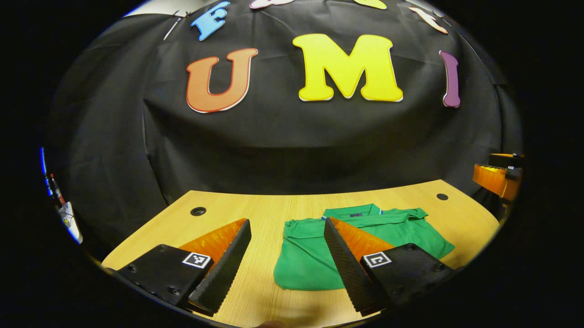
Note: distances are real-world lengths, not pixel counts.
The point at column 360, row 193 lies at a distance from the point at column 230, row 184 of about 20 inches.
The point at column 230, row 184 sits 22 inches from the camera.
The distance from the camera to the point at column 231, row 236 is 4 inches.
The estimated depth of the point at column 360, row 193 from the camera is 19 inches.
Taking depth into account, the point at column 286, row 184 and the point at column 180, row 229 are 17 inches apart.
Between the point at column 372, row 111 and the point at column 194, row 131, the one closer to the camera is the point at column 372, row 111.
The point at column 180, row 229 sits 13 inches from the camera.
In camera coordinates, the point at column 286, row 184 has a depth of 21 inches.
